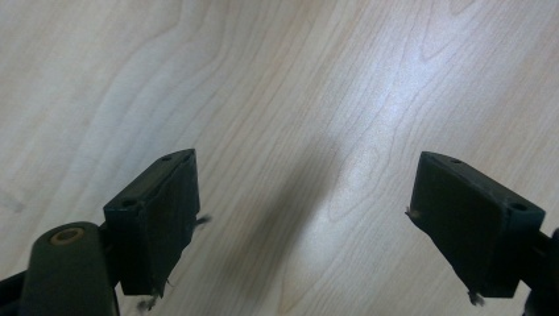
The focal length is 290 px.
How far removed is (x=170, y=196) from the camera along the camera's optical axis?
7.9cm

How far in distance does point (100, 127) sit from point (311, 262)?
0.127 m

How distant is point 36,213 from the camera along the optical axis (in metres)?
0.141

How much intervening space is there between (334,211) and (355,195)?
0.045ft

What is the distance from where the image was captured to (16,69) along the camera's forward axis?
0.137m

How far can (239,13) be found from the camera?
0.142m

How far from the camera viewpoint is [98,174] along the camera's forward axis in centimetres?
14.2

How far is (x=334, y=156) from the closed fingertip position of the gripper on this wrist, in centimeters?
4.0

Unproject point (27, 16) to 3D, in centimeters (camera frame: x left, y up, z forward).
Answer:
(12.1, 6.8, 13.6)

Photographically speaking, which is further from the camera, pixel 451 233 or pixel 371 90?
pixel 371 90

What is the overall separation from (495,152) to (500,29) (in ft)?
0.214

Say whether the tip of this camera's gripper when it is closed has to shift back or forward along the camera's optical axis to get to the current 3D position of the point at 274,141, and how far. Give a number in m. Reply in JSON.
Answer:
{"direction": "forward", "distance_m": 0.033}

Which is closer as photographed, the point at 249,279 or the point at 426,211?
the point at 426,211

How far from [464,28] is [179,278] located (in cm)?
19.8

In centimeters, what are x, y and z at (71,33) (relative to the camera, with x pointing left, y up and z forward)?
(10.1, 6.1, 13.8)

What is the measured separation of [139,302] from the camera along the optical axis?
0.141 metres

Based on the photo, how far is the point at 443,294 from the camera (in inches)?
6.13

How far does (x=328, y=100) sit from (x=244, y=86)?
0.044 m

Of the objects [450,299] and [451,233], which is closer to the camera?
[451,233]

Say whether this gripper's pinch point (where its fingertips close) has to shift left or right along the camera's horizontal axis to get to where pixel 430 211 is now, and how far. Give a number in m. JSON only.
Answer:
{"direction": "right", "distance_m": 0.039}

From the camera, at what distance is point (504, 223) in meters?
0.064

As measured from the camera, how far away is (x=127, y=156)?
0.142 m

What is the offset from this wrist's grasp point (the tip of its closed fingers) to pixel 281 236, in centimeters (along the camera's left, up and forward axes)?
(0.9, -3.3, 3.5)

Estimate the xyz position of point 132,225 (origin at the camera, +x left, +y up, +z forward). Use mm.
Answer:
(33, -15, 64)

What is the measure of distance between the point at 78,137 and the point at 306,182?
0.116 meters
